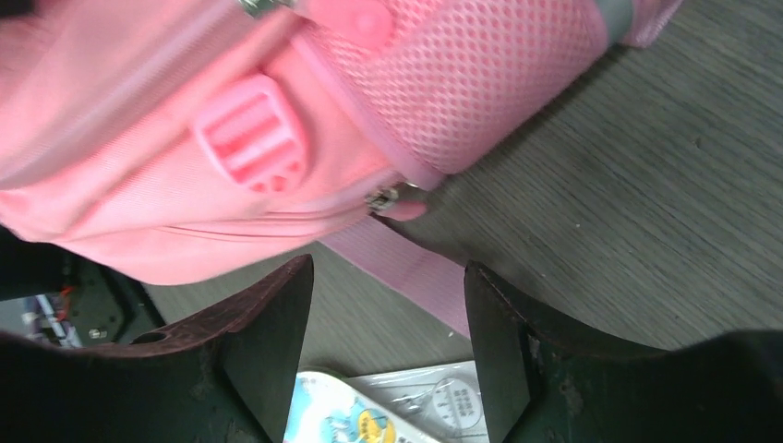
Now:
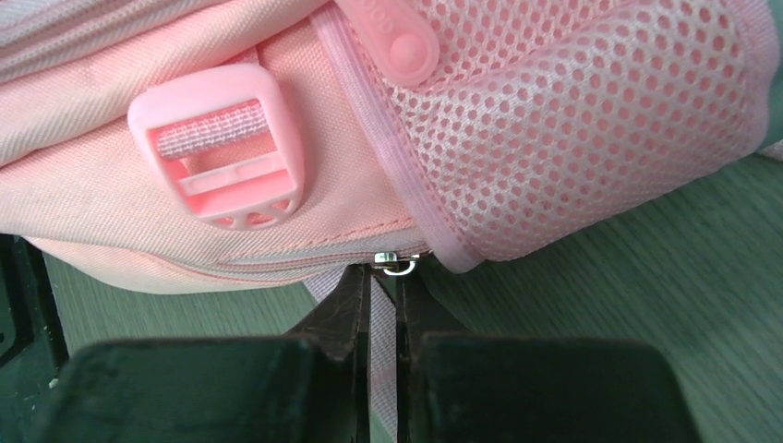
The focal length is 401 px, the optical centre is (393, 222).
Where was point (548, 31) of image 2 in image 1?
out of view
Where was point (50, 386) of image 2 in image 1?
hidden
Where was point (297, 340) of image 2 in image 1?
on the gripper
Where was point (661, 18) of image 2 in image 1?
out of view
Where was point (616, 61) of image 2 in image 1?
out of view
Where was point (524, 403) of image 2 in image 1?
on the gripper
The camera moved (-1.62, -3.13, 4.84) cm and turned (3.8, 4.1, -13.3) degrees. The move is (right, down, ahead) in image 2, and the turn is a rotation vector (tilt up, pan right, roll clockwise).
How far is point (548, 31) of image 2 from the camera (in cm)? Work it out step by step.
Match in image 1: out of view, so can't triangulate
Depth by eye ≈ 8.6 cm
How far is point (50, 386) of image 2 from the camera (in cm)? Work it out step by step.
Match in image 1: hidden, so can't triangulate
Depth by eye ≈ 23.7 cm
